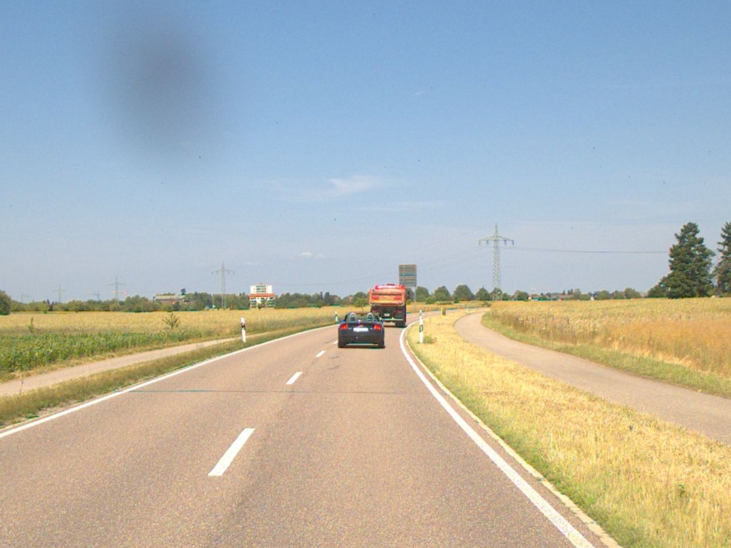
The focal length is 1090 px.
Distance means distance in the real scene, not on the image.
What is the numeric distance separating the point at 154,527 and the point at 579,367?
27.0m

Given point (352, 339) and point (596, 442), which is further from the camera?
point (352, 339)

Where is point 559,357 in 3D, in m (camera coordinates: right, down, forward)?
(6.95, 2.86, 39.11)

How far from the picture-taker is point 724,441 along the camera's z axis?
14178mm

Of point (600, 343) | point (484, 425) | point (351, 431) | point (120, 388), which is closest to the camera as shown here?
point (351, 431)

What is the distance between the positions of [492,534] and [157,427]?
23.8 ft

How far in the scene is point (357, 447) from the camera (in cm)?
1202

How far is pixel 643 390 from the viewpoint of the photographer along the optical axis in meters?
24.5

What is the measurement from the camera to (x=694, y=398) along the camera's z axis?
22.1 meters

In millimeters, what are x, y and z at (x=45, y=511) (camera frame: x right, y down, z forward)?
(-2397, 1696, 8118)

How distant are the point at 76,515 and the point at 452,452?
16.4ft

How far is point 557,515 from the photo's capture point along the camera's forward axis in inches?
326

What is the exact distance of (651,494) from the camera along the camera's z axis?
8753 mm

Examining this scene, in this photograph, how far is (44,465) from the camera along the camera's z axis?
10392 millimetres

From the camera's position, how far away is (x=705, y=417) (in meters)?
18.3

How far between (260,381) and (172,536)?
15.4 metres

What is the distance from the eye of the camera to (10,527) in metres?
7.51

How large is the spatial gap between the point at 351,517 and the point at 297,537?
0.89 metres

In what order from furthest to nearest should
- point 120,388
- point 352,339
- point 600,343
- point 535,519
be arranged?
1. point 600,343
2. point 352,339
3. point 120,388
4. point 535,519

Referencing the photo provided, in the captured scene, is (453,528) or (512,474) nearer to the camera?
(453,528)

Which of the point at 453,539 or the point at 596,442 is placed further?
the point at 596,442

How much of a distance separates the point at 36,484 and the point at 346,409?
7.53m

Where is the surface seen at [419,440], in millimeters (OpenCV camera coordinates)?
(633, 1866, 12768)
